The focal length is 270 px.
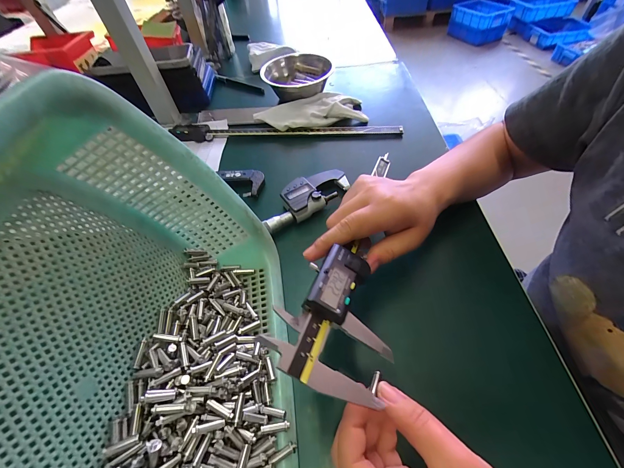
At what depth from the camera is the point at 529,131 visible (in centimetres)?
25.2

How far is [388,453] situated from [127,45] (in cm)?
53.7

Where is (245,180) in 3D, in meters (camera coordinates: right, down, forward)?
(-0.091, -0.073, 0.376)

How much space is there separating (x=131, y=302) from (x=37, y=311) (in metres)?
0.054

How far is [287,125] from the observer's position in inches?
16.92

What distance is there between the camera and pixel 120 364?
0.634 ft

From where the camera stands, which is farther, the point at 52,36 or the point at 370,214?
the point at 52,36

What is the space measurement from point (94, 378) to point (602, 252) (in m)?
0.351

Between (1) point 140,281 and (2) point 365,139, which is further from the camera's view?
(2) point 365,139

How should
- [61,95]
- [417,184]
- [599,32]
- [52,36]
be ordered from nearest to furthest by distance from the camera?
[61,95] < [417,184] < [52,36] < [599,32]

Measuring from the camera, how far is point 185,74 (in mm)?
441

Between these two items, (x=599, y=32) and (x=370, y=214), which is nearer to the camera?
(x=370, y=214)

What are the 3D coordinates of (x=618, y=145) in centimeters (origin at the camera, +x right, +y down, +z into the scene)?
(20.7, -5.9, 18.5)

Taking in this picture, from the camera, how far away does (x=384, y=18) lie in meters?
2.264

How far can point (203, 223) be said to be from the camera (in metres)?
0.262

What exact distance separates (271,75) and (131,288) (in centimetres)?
42.3

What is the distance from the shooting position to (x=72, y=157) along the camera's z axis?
18.1cm

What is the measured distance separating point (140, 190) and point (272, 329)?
161 millimetres

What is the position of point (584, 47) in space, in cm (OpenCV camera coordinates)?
(161.1, -110.3, 162.6)

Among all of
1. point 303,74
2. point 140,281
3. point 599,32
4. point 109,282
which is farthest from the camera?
point 599,32

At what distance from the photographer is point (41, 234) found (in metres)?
0.167

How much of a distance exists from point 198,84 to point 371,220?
417mm

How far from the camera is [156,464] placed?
176mm
